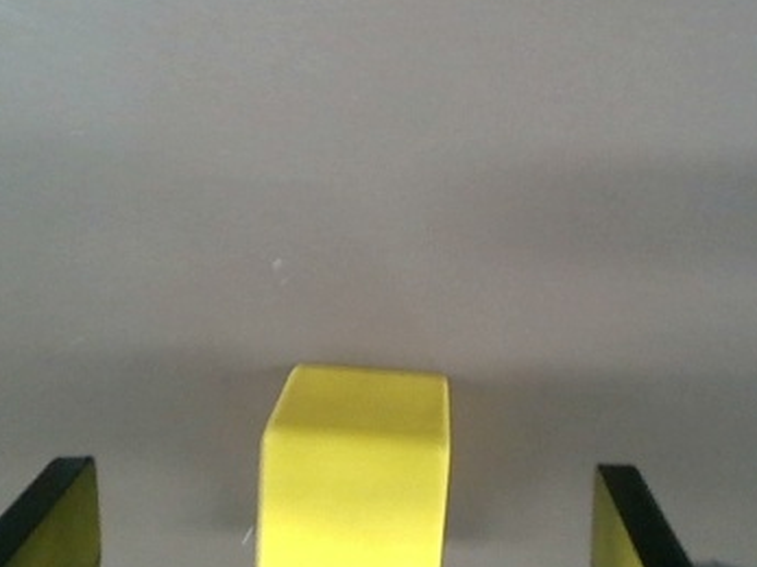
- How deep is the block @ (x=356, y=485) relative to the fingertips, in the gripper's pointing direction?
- About 0.055 m.
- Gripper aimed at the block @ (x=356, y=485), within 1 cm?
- No.
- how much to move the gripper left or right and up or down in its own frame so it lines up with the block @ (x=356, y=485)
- 0.002 m left, 0.028 m down.
